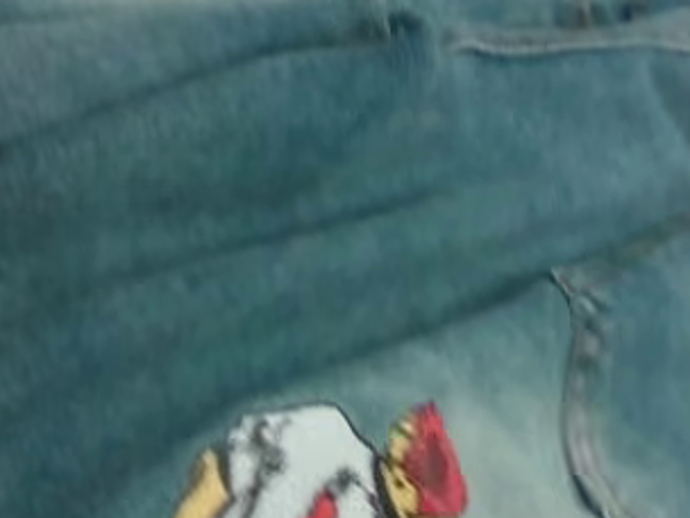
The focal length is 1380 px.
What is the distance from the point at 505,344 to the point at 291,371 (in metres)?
0.072

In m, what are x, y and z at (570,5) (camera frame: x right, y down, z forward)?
(0.070, -0.079, 0.452)

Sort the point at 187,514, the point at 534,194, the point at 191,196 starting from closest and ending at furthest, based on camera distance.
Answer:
1. the point at 187,514
2. the point at 191,196
3. the point at 534,194

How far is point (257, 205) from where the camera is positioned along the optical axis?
0.293m

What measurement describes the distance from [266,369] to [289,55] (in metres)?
0.066

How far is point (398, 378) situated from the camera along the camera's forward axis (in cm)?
29.8

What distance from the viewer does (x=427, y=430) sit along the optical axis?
0.980 ft

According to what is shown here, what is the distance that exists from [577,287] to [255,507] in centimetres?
14.3

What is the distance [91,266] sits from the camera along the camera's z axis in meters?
0.251

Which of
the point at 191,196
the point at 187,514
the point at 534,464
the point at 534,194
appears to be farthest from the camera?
the point at 534,194

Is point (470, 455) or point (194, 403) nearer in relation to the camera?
point (194, 403)

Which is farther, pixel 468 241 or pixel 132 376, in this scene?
pixel 468 241

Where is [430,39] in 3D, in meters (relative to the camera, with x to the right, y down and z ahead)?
(0.019, -0.049, 0.318)

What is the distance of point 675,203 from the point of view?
42.9 cm

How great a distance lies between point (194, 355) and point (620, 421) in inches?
5.53

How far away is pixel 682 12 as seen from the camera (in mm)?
465

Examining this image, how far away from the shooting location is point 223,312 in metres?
0.271

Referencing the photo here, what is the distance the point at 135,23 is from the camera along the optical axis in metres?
0.282

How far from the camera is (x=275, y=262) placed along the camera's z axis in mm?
288

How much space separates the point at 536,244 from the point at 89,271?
148mm

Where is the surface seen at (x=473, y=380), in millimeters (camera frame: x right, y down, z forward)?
(29, 28, 317)

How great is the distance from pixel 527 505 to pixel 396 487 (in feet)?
0.147

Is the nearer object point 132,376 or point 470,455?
point 132,376
